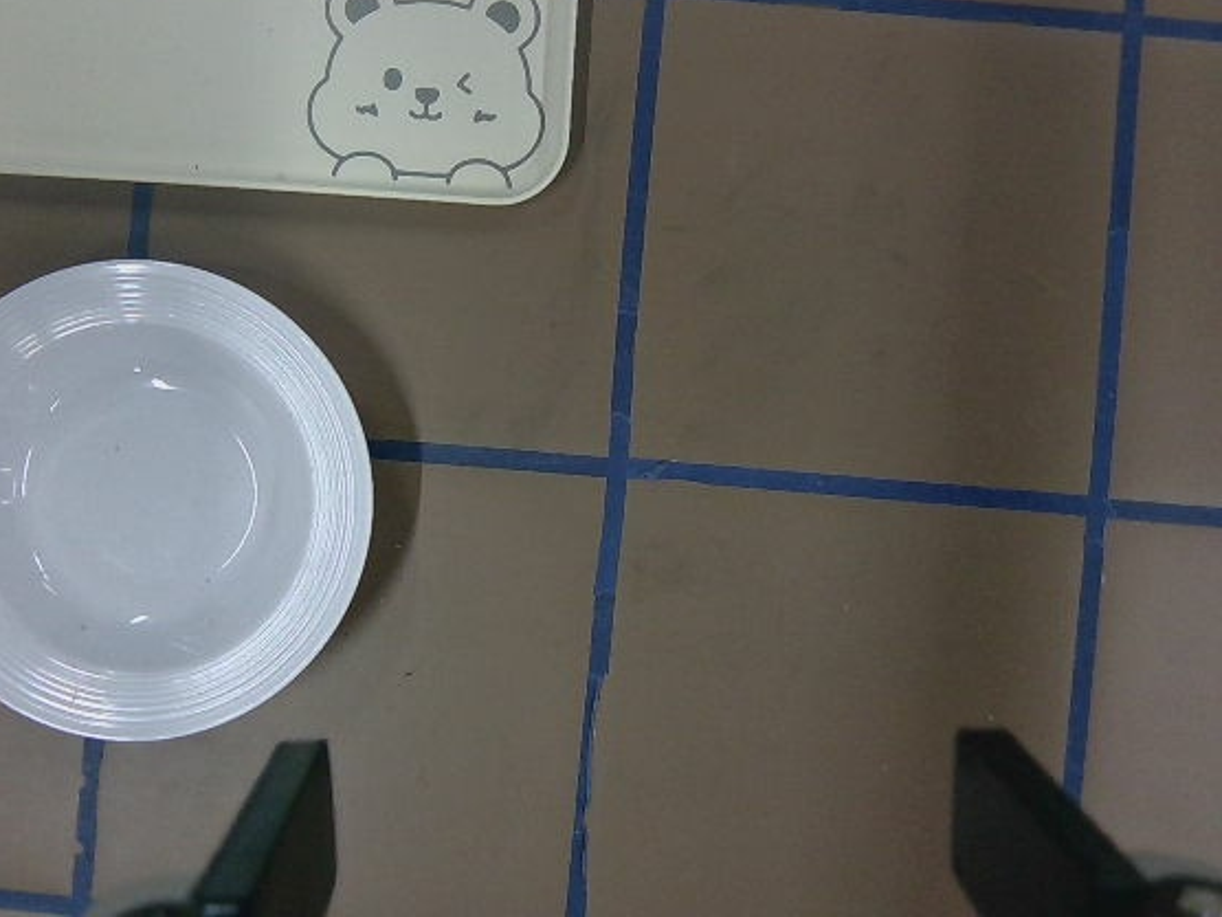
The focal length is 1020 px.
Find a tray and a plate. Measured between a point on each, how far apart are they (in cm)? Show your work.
Tray: pixel (348, 27), depth ≈ 50.2 cm
Plate: pixel (132, 476), depth ≈ 50.0 cm
Gap in the image plane ≈ 24.4 cm
Depth gap = 50.2 - 50.0 = 0.2 cm
Distance = √(gap in the image plane² + depth gap²) = √(24.4² + 0.2²) = 24.4 cm
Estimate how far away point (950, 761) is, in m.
0.504
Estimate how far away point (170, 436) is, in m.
0.500
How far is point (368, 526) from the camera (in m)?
0.473
